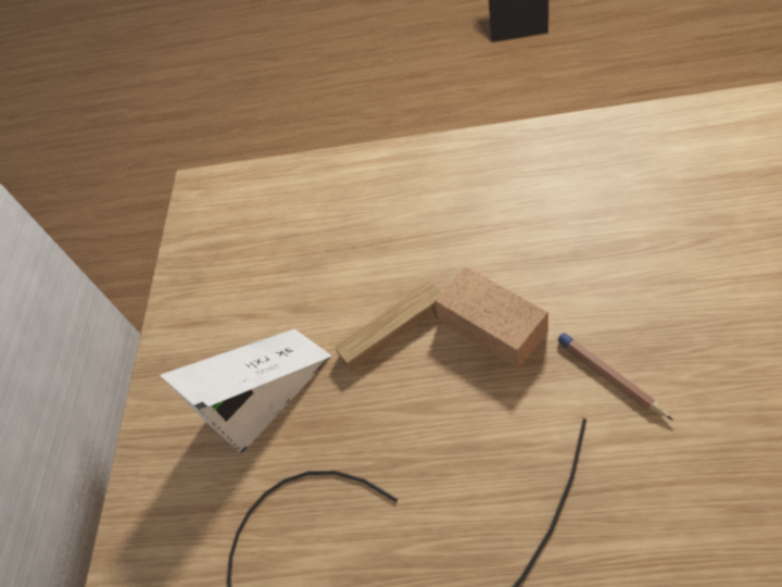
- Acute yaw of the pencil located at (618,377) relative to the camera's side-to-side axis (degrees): 48 degrees
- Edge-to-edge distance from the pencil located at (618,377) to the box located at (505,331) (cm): 1.3 cm
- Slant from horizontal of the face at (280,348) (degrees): 38 degrees
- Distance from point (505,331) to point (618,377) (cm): 10.4 cm
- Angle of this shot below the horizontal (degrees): 54 degrees
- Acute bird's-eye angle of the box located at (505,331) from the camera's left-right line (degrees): 41 degrees
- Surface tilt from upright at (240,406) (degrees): 0 degrees
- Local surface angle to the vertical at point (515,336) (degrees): 90 degrees
